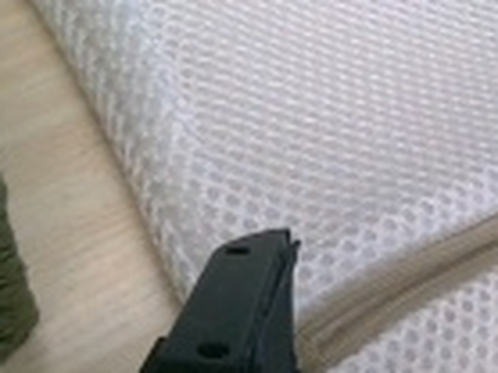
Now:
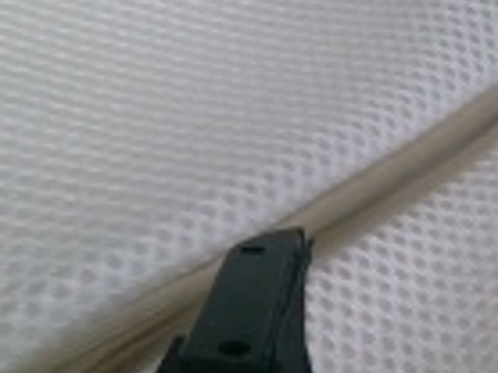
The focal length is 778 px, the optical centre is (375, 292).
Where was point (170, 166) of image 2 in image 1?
[430, 146]
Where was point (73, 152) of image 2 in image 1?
[353, 127]
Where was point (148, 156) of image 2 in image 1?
[413, 135]
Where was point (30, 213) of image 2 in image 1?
[324, 173]
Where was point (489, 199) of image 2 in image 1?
out of view
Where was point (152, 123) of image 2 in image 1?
[414, 109]
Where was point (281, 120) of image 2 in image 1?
out of view
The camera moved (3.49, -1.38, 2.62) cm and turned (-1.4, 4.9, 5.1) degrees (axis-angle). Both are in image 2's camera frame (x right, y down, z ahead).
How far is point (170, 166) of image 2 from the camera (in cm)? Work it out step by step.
Same point in image 1: (430, 146)
Lens distortion: small
Corrected for the turn = (430, 146) rotated by (1.4, -4.9, -5.1) degrees = (349, 125)
Parallax in x = 349 - 170 = 179 px
Pixels from centre = 349 - 375 = -26 px
Depth = (focal length * move right - pixels from centre * move ahead) / parallax = (778 * 3.49 - (-26) * 2.62) / 179 = (2715.22 - (-68.12)) / 179 = 2783.34 / 179 = 15.5 cm
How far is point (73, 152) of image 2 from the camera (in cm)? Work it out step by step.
Same point in image 1: (353, 127)
Lens distortion: small
Corrected for the turn = (353, 127) rotated by (1.4, -4.9, -5.1) degrees = (270, 111)
Parallax in x = 270 - 73 = 197 px
Pixels from centre = 270 - 375 = -105 px
Depth = (focal length * move right - pixels from centre * move ahead) / parallax = (778 * 3.49 - (-105) * 2.62) / 197 = (2715.22 - (-275.1)) / 197 = 2990.32 / 197 = 15.2 cm
